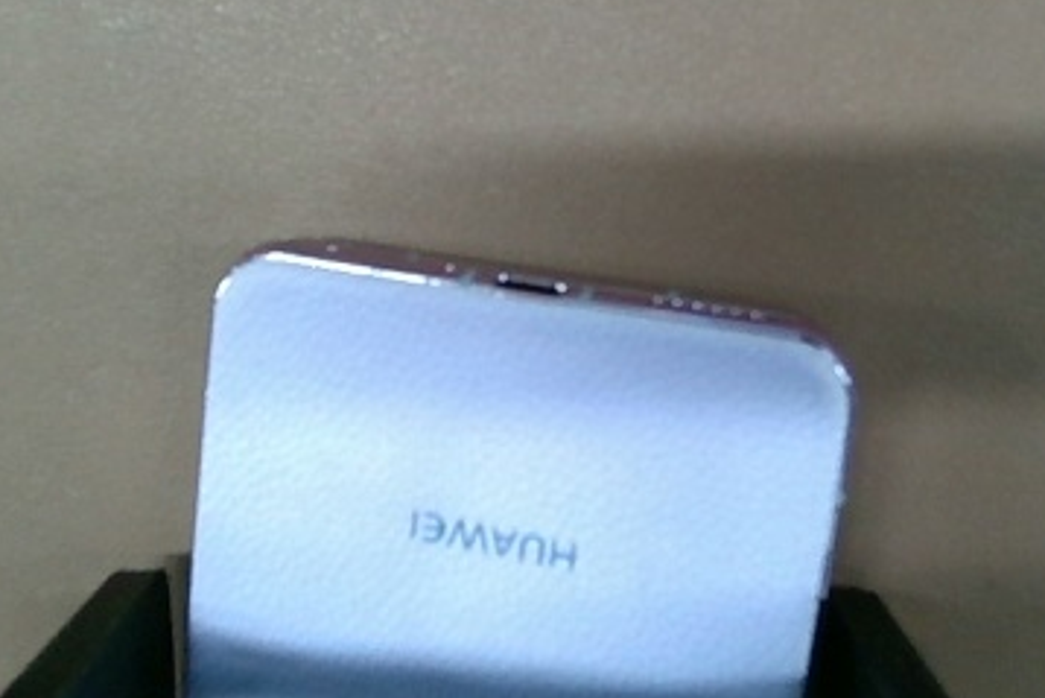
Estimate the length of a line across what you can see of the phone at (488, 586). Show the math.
Physical span ≈ 7.2 cm
Edge pixels: (194, 561), (817, 614)
Span in the image = √((817 - 194)² + (614 - 561)²) = 625 px
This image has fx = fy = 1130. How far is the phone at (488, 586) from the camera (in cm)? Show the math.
Depth = focal length × physical span / span in the image = 1130 × 7.2 / 625 = 13.0 cm
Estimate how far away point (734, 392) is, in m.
0.124
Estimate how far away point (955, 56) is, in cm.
13.5
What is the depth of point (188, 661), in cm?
13.4
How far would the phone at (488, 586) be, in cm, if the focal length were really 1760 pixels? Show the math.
Depth = focal length × physical span / span in the image = 1760 × 7.2 / 625 = 20.3 cm
